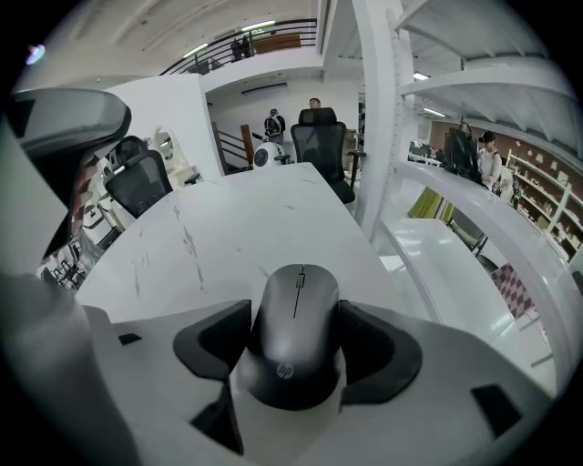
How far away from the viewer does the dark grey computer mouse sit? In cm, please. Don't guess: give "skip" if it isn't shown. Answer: Estimated at 7.4 cm.
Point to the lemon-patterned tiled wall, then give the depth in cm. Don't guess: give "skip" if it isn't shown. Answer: skip
